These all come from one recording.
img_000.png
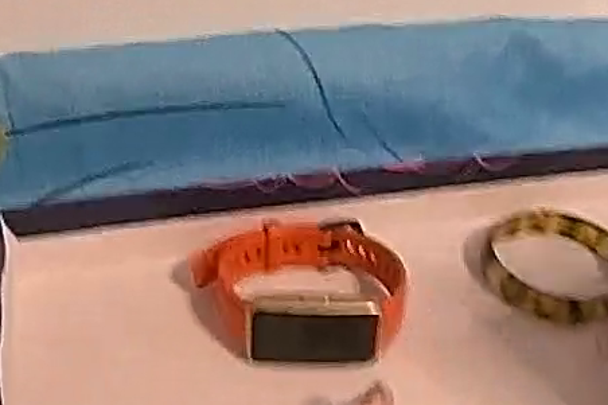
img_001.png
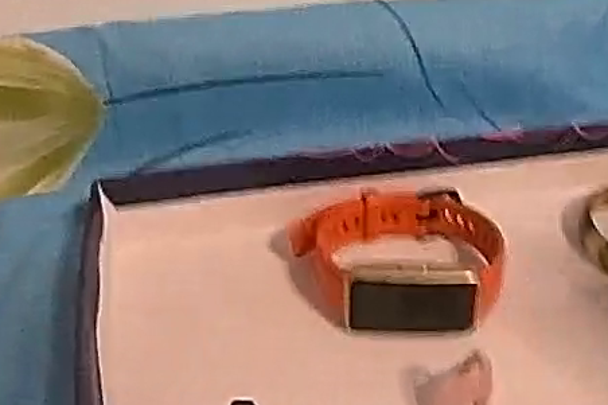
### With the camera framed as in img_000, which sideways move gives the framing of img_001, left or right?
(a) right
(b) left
b

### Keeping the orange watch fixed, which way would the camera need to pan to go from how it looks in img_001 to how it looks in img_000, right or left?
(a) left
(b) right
b

